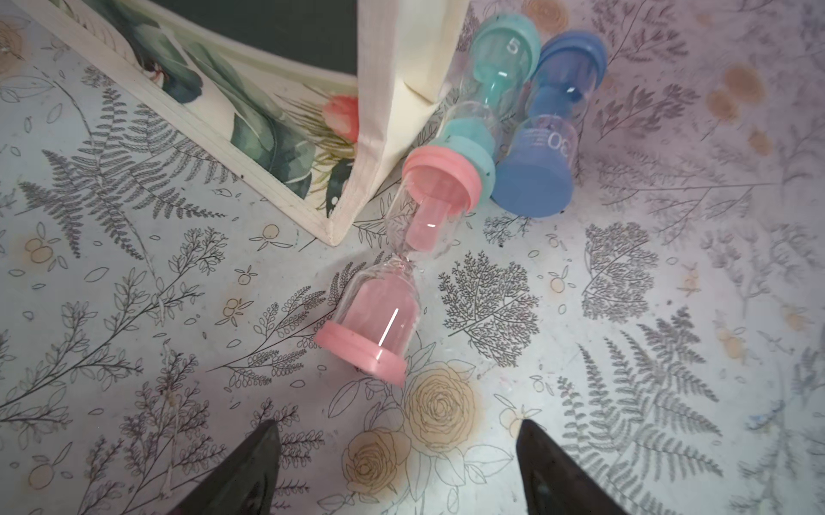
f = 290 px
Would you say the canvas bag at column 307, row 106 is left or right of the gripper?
Left
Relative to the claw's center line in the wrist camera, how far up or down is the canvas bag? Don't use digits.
Up by nine centimetres
